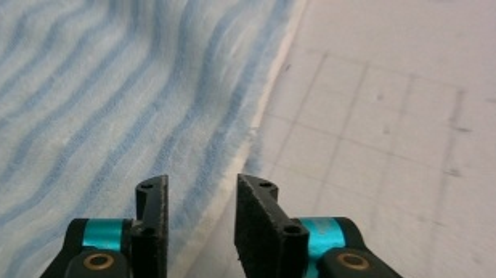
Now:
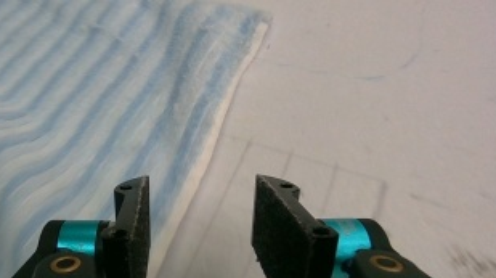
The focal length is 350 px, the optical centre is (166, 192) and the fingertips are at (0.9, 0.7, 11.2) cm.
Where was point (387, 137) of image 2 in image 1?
[462, 50]
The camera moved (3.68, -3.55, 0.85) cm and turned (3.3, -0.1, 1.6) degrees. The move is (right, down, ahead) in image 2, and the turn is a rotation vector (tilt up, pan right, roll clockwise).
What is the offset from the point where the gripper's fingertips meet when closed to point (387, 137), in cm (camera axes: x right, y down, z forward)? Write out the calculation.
In image 1: (462, 50)
Lens distortion: small
With the camera's turn undone = (462, 50) rotated by (-3.3, 0.1, -1.6) degrees = (453, 65)
Shift in y = 65 − 137 = -72 px
Pixels from centre = 65 − 192 = -127 px
Depth = (focal length × move down − pixels from centre × move ahead) / shift = (350 × (-3.55) − (-127) × 0.85) / (-72) = (-1242.5 − (-107.95)) / (-72) = -1134.55 / (-72) = 15.8 cm
Right of the camera = (x − centre x) × depth / focal length = (387 − 166) × 15.8 / 350 = 10.0 cm
Down from the camera = (y − centre y) × depth / focal length = (137 − 192) × 15.8 / 350 = -2.5 cm
From the fingertips = (right, down, depth) − fingertips = (10.0, -2.5, 15.8) − (0.9, 0.7, 11.2) = (9.1, -3.2, 4.6) cm
Between the fingers? no
